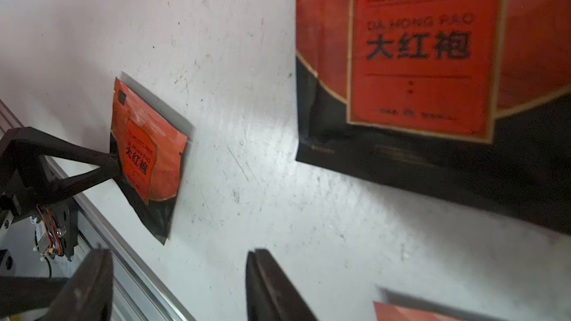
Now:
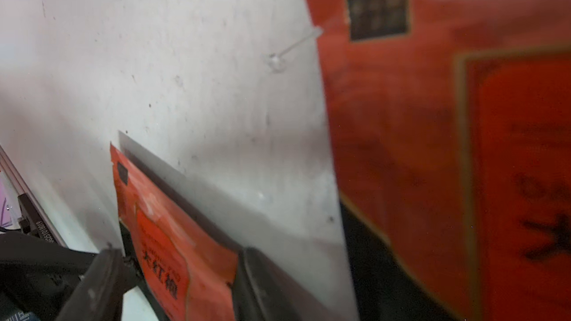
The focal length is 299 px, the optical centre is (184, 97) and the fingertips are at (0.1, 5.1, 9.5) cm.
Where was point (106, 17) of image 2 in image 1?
out of view
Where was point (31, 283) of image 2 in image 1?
[41, 163]
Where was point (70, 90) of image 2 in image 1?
[101, 21]
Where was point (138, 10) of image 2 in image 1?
out of view
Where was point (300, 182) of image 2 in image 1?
[276, 57]
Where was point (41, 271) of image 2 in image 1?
[52, 154]
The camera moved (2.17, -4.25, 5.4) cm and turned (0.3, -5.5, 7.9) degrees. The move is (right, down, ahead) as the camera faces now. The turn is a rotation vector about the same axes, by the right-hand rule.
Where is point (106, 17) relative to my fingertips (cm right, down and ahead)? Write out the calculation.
In image 1: out of view, so can't triangulate
Depth ≈ 12.9 cm
Right of the camera ≈ -3.3 cm
Down from the camera ≈ -3.2 cm
Offset = (right, down, depth) - fingertips = (-3.3, -3.2, 12.9) - (0.1, 5.1, 9.5) = (-3.4, -8.3, 3.4) cm
Between the fingers? no
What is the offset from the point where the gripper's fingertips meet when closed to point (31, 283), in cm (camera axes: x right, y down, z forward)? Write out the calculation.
In image 1: (41, 163)
Lens distortion: small
With the camera's turn undone = (41, 163) rotated by (-0.3, 5.5, -7.9) degrees = (85, 178)
Shift in y = 178 - 283 = -105 px
Pixels from centre = 178 - 97 = 81 px
Depth = (focal length · move down - pixels from centre · move ahead) / shift = (299 · (-4.25) - 81 · 5.4) / (-105) = (-1270.75 - 437.4) / (-105) = -1708.15 / (-105) = 16.3 cm
Right of the camera ≈ -8.3 cm
Down from the camera ≈ 9.5 cm
Offset = (right, down, depth) - fingertips = (-8.3, 9.5, 16.3) - (0.1, 5.1, 9.5) = (-8.4, 4.4, 6.8) cm
Between the fingers? no
